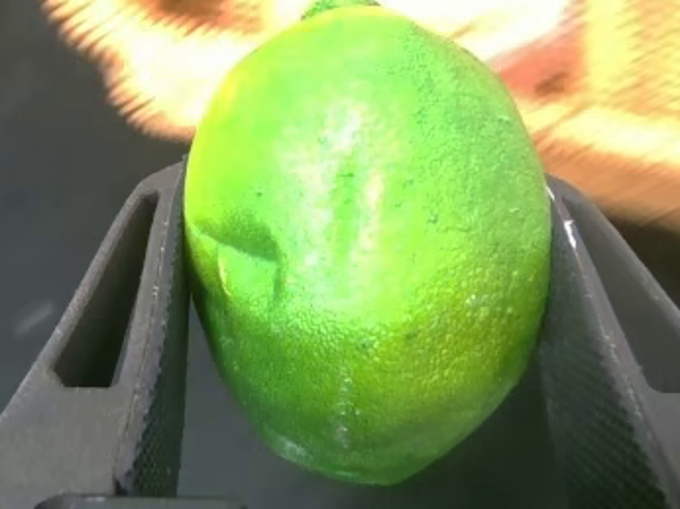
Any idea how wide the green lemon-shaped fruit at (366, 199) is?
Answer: Probably around 6.0 centimeters.
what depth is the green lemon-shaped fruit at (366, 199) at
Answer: Maybe 8.5 centimeters.
